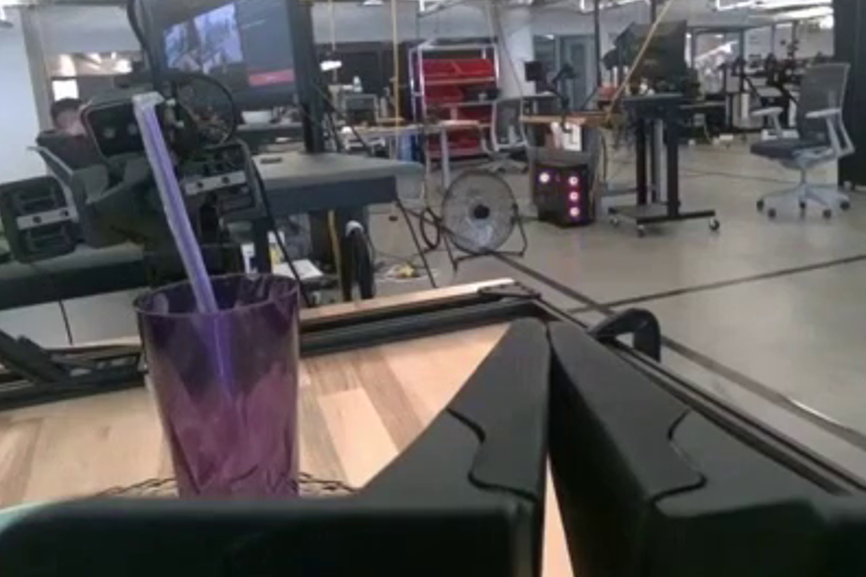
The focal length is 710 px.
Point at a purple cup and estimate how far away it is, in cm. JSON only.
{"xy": [221, 355], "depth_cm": 36.3}
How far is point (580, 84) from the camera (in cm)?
588.6
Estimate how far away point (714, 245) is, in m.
4.373
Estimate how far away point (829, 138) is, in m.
4.944
